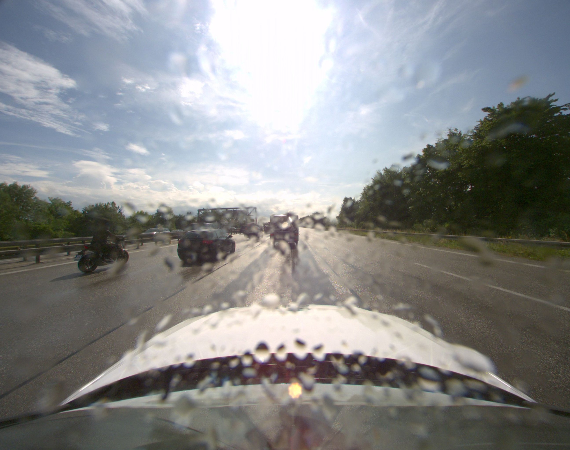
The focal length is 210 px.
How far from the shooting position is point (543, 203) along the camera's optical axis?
11529 mm

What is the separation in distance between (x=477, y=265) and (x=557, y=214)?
8274 mm

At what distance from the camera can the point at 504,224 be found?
13.4 meters

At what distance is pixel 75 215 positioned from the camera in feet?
134

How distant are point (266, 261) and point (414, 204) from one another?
2272cm

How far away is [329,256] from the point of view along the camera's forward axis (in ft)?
33.6

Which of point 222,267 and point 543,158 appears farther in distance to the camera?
point 543,158

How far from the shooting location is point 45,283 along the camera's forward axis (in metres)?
5.89

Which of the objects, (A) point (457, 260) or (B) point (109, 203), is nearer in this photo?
(A) point (457, 260)

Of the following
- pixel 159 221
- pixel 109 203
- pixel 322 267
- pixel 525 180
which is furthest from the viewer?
pixel 159 221

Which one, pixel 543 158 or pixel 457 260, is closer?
pixel 457 260

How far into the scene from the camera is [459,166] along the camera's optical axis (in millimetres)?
17954

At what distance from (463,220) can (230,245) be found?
18.5 metres

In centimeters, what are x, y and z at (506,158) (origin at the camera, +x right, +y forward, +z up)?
(1290, 1265, 379)

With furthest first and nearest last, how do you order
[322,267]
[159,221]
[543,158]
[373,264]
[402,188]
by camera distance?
[159,221] > [402,188] > [543,158] > [373,264] > [322,267]

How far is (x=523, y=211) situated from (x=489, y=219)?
3855 mm

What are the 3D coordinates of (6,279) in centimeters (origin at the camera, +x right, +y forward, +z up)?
(-850, 643, -166)

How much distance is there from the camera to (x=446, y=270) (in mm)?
6816

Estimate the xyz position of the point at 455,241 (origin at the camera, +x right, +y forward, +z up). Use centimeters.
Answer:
(1077, 1379, -116)

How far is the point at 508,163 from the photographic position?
1298cm

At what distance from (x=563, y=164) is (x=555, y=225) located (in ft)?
9.95

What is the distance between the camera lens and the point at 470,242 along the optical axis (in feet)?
40.2

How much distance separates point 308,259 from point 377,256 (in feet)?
10.8
